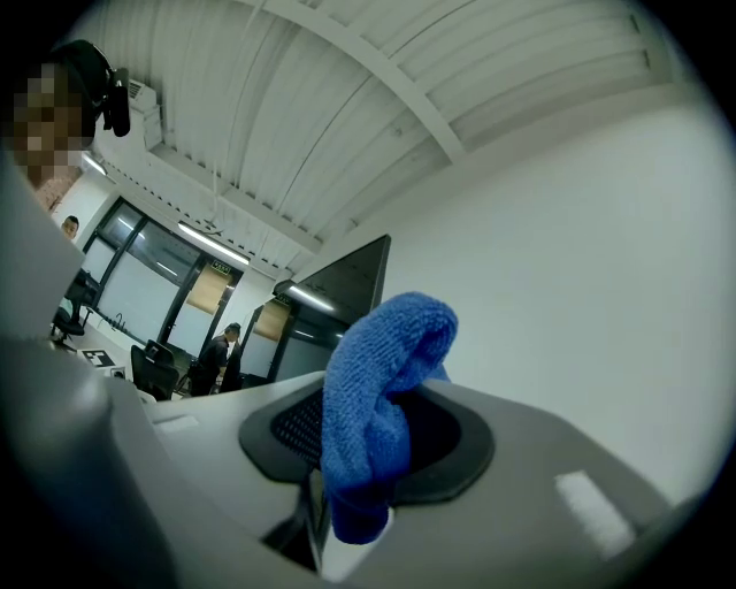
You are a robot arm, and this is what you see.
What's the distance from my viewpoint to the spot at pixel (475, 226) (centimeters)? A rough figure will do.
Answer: 60 centimeters
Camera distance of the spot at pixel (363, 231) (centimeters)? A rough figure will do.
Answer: 141 centimeters
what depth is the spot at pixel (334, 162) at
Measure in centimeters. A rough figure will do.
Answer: 121 centimeters
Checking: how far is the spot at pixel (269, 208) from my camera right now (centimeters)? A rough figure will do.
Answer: 178 centimeters
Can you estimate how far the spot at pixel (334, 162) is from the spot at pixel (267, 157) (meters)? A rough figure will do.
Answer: 0.64 meters
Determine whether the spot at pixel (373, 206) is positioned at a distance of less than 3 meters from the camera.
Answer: yes
